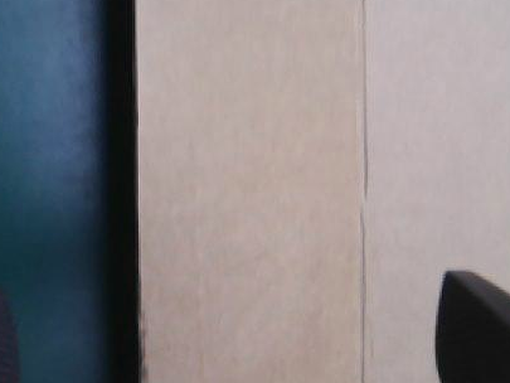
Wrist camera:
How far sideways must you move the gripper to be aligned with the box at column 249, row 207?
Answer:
0.4 inches to the right
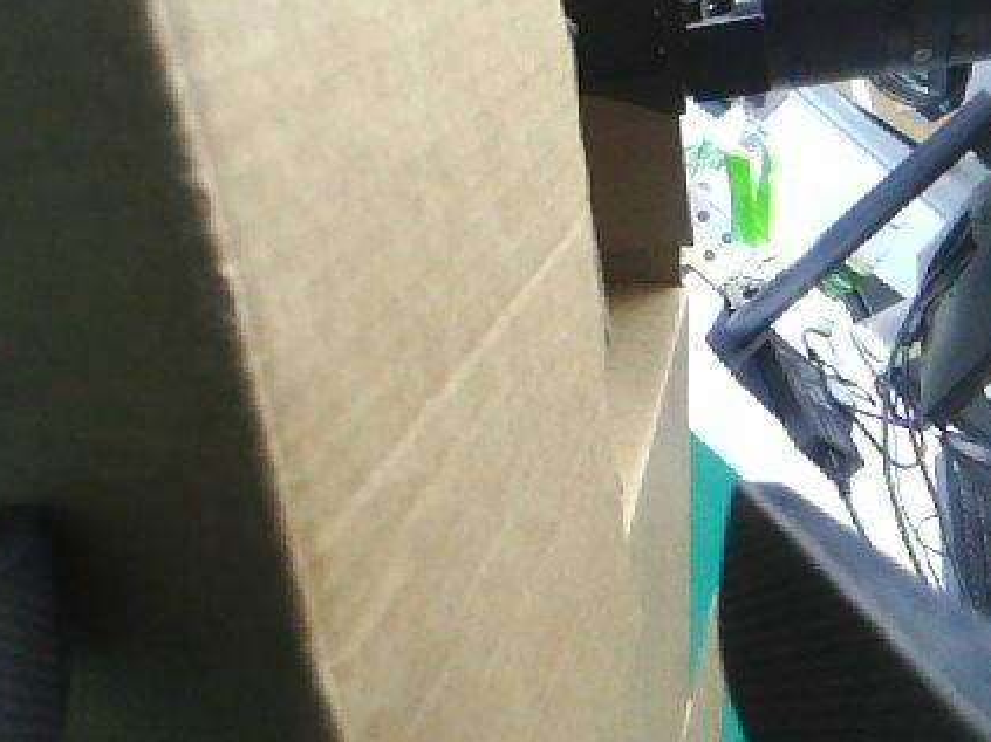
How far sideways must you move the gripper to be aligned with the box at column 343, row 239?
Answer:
0.2 inches to the left
